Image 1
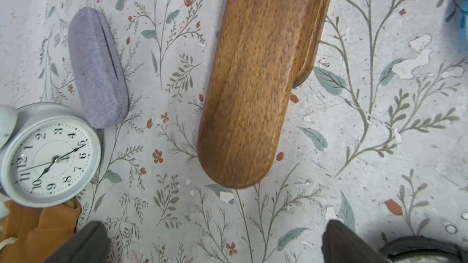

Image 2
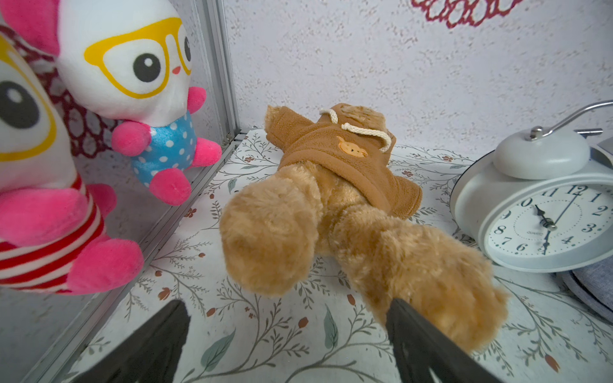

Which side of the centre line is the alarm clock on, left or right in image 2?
Right.
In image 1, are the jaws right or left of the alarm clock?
Right.
